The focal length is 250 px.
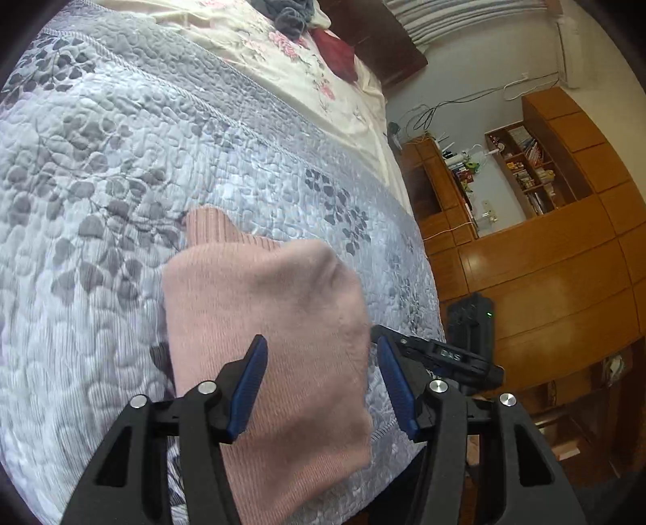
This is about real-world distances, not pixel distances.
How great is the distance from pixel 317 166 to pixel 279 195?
0.520 ft

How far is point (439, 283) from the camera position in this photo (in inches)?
66.02

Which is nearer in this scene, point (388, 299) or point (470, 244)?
point (388, 299)

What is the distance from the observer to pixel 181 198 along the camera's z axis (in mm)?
212

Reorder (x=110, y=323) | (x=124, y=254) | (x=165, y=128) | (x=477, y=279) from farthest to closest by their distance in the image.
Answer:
(x=477, y=279), (x=165, y=128), (x=124, y=254), (x=110, y=323)

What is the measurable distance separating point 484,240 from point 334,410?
178.8 centimetres

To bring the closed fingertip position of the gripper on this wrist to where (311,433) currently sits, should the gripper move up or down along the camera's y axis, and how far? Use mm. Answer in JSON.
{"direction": "down", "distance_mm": 100}

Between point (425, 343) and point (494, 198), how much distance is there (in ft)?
8.415

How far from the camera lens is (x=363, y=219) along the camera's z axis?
0.536 meters

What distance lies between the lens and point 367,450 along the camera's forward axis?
0.243 metres

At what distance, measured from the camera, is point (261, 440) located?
0.137m

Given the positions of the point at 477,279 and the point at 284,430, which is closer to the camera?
the point at 284,430

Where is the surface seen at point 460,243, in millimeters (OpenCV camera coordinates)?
(1020, -232, 1636)

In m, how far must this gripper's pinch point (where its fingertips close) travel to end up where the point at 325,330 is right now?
0.104

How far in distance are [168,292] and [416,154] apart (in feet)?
7.835

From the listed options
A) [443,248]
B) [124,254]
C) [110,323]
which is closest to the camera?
[110,323]

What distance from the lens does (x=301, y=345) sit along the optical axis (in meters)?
0.196

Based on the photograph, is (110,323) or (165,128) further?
(165,128)

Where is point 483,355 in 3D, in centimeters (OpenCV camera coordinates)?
(18.5, 9.3, 23.2)

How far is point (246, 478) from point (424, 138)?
2562 mm

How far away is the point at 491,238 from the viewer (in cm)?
148.5

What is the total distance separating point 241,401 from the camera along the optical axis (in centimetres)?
8.0

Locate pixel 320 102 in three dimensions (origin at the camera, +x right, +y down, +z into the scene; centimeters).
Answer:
(-0.5, -51.8, 61.7)

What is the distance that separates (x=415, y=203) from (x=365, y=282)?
73.70 inches

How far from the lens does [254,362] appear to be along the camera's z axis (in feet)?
0.345

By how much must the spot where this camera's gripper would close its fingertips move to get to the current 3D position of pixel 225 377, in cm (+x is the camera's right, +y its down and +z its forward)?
(-3.9, 0.6, -4.2)

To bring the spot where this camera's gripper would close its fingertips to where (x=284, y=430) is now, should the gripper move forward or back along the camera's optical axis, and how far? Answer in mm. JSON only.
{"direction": "forward", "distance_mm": 24}
